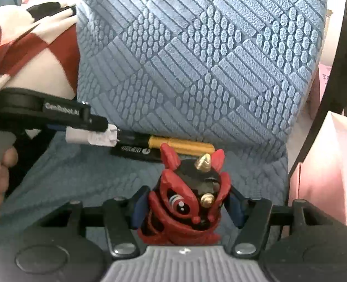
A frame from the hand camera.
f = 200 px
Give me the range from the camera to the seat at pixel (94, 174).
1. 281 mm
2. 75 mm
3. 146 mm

1

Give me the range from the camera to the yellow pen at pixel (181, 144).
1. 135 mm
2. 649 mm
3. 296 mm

3

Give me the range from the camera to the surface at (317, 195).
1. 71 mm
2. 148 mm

2

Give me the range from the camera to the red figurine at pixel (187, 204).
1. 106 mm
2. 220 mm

1

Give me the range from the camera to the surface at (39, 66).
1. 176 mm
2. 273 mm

2

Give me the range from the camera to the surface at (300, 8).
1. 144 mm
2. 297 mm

1

